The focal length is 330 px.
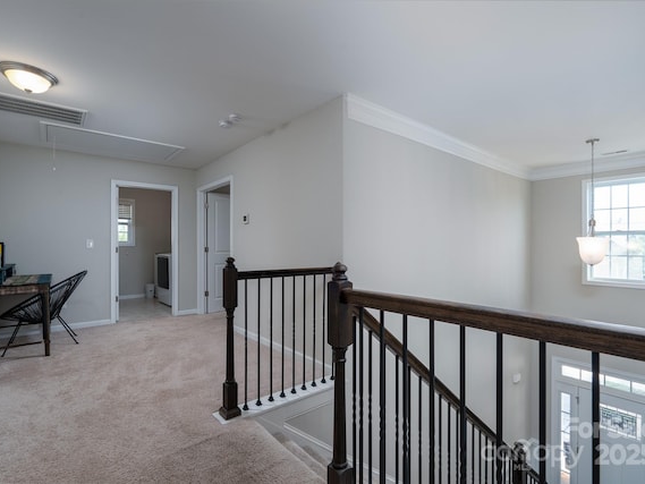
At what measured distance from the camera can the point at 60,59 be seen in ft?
7.44

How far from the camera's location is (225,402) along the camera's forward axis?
216 centimetres

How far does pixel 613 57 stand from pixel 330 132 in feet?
6.75

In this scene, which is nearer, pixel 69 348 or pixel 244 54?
pixel 244 54

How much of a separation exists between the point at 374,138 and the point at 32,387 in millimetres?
3517

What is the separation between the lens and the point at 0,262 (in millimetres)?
3412

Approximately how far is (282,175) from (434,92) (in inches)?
64.2

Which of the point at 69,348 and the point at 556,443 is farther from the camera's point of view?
the point at 556,443

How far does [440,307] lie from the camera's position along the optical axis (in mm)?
1020

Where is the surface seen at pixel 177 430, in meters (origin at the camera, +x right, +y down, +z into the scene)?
(-0.88, 1.14, 2.01)

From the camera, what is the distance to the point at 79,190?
14.5 ft

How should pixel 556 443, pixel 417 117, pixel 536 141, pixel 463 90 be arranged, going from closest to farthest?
1. pixel 463 90
2. pixel 417 117
3. pixel 536 141
4. pixel 556 443

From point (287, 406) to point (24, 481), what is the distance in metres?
1.42

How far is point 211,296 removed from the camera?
5.34 m

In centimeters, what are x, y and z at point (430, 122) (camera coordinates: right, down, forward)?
(112, -124, 349)

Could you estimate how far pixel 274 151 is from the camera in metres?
3.64

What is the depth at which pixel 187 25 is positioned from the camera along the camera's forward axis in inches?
76.8

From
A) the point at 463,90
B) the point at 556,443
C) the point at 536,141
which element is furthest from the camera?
the point at 556,443

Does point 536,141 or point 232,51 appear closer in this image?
point 232,51

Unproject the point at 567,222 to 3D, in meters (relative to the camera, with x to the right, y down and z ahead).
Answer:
(3.81, -0.30, 5.23)

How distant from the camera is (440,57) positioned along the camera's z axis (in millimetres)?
2297

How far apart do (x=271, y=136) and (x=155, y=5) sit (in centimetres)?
192

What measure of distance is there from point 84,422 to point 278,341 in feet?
5.90
